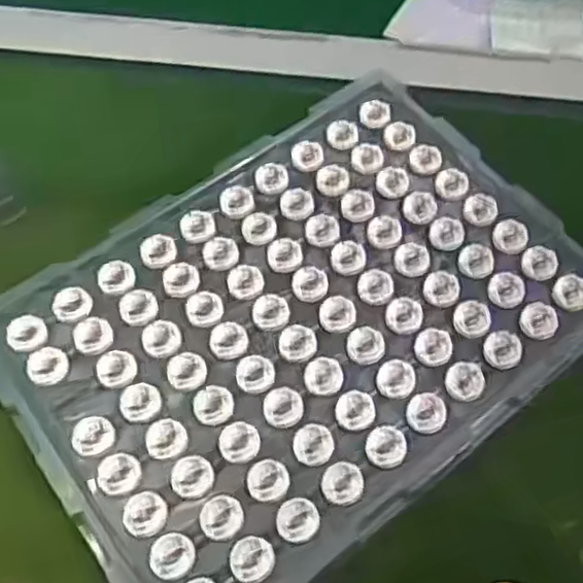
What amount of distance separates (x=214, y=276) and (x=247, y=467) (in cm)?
12.8

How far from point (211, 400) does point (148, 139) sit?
211mm

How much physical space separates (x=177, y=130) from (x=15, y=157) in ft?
0.38

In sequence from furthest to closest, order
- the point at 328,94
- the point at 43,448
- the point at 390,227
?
the point at 328,94
the point at 390,227
the point at 43,448

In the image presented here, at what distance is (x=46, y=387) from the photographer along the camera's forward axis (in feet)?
1.45

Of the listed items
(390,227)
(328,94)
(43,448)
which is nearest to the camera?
(43,448)

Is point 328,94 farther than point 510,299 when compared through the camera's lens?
Yes

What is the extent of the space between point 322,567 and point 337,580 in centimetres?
1.0

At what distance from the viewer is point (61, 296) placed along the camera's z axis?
0.47 meters

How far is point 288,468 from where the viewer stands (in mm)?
406

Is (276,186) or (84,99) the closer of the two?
(276,186)

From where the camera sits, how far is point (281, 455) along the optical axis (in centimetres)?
40.9

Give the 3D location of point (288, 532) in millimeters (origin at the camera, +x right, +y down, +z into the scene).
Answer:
(-1, 130, 387)

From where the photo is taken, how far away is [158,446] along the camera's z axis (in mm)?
418

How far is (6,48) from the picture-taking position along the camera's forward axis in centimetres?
59.2

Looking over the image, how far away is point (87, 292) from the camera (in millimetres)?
470

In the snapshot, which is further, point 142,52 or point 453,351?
point 142,52

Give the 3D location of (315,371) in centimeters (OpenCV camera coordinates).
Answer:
(1.5, 4.8, 43.1)

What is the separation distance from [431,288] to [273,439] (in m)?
0.14

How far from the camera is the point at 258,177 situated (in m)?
0.50

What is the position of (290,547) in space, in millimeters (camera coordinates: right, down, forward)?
(0, 139, 391)

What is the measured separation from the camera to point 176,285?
1.539 feet

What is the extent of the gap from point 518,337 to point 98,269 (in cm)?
27.3
